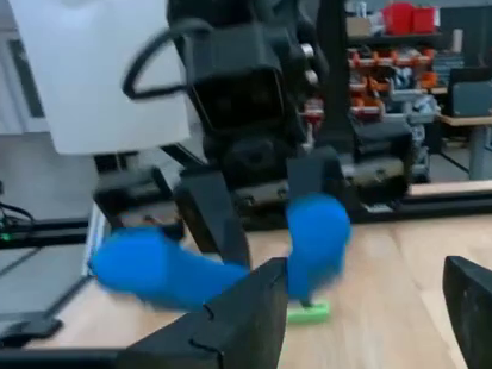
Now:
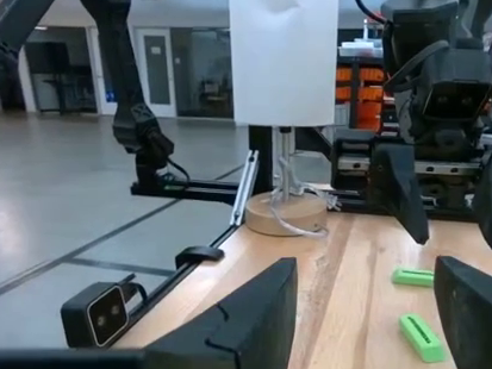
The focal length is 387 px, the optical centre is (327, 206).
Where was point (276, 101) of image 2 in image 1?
[101, 122]
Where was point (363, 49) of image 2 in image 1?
hidden
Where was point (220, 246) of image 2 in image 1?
[59, 315]
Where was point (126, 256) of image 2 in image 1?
[15, 302]
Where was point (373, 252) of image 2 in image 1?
hidden
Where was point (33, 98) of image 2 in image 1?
out of view
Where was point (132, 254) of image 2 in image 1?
[22, 298]
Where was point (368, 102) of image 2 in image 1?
hidden
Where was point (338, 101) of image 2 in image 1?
hidden
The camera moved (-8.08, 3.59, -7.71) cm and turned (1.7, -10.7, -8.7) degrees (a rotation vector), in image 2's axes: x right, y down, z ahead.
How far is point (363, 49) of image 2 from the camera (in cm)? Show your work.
Same point in image 1: hidden, so can't triangulate
Estimated depth ≈ 250.2 cm
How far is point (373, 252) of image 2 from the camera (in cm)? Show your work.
Same point in image 1: hidden, so can't triangulate
Estimated depth ≈ 55.6 cm
